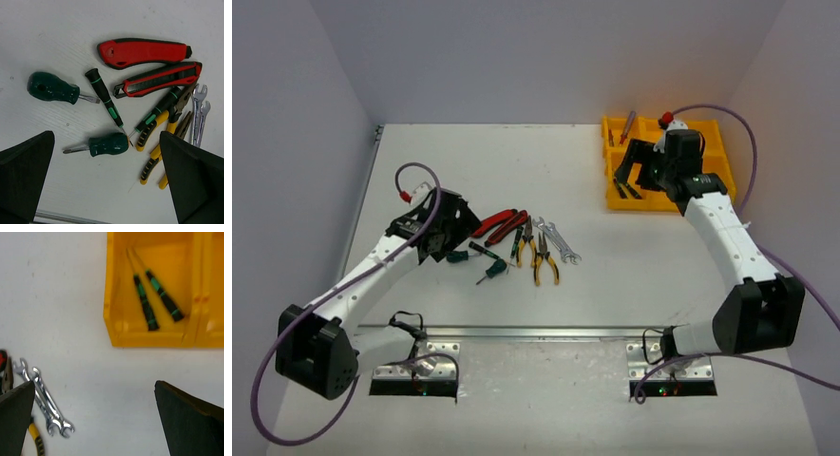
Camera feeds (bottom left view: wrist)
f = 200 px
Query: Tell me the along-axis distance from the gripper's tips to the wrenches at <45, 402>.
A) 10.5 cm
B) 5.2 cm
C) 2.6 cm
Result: A
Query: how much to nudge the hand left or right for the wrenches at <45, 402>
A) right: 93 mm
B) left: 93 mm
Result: B
